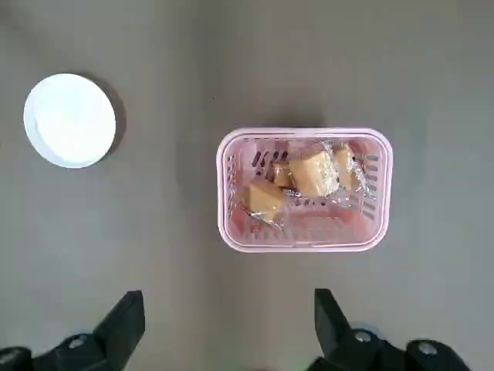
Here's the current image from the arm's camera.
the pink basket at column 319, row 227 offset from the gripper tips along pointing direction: 416 mm
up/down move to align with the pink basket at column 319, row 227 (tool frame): 72 mm down
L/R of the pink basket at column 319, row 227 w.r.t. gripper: right
